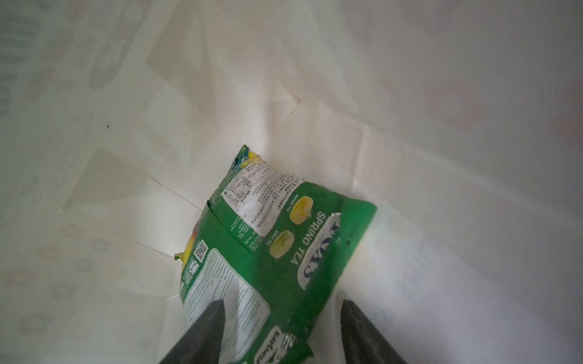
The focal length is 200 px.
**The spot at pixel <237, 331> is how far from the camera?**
I'd estimate 9.6 cm.

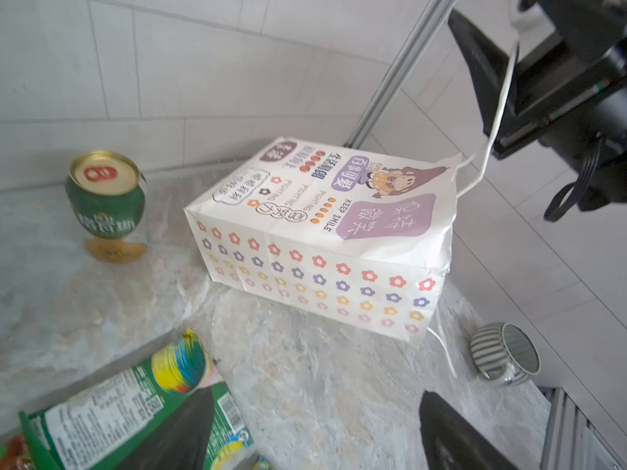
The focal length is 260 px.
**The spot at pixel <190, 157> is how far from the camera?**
I'd estimate 47.1 cm.

